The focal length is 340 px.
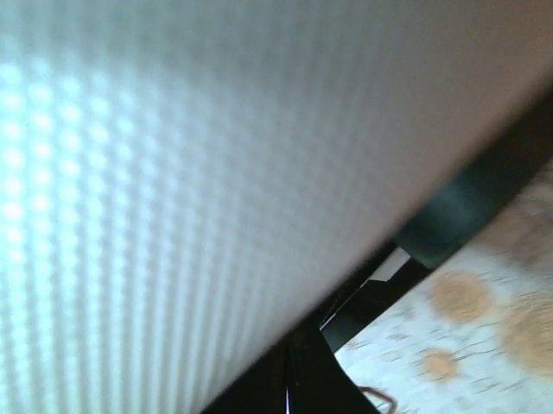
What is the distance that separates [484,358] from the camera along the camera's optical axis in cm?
17.3

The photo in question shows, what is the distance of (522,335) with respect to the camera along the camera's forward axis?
0.169m

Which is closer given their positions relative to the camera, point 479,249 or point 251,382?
point 251,382

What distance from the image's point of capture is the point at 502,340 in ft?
0.563

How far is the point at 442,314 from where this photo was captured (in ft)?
0.597

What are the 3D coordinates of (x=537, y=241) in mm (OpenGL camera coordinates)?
(136, -17, -174)

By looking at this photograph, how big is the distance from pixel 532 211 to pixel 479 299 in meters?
0.055

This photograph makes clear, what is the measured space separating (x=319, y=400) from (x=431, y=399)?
6.41 inches

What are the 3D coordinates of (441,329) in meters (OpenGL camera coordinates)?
(0.089, -0.064, -0.181)

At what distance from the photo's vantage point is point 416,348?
0.183m

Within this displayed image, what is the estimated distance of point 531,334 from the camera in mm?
168

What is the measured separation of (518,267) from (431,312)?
5.0cm

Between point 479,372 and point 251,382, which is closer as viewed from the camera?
point 251,382

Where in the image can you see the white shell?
(173, 172)

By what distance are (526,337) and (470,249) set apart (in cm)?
5.0

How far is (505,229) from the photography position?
18.0cm

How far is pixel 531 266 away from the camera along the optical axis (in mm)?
173
